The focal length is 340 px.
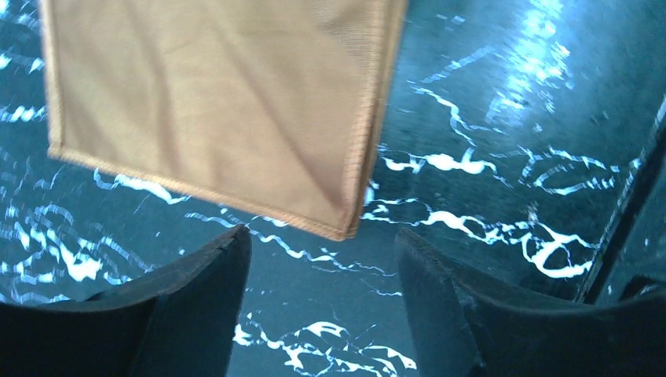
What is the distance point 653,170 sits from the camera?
16.7 centimetres

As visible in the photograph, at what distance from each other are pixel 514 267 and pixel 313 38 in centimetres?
17.3

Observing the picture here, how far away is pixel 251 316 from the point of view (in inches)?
9.99

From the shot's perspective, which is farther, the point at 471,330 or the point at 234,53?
the point at 234,53

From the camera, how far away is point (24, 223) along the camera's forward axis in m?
0.294

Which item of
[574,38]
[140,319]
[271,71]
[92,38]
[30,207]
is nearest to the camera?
[140,319]

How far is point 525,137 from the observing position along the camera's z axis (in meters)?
0.176

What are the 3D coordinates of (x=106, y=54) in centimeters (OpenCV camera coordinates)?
(-14.9, -9.3, 22.7)

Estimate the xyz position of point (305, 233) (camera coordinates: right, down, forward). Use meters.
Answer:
(-0.014, 0.028, 0.225)

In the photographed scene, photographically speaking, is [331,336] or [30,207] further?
[30,207]

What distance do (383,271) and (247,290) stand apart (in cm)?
10.2

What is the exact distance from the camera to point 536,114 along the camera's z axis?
0.172 metres

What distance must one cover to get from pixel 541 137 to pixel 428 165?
58mm

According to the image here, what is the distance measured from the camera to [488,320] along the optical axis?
2.50 inches

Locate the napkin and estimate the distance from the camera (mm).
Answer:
(212, 103), 215 mm

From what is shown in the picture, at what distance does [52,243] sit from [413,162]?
0.310 metres

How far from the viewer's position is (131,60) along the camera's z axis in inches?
8.78

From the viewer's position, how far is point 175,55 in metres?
0.214
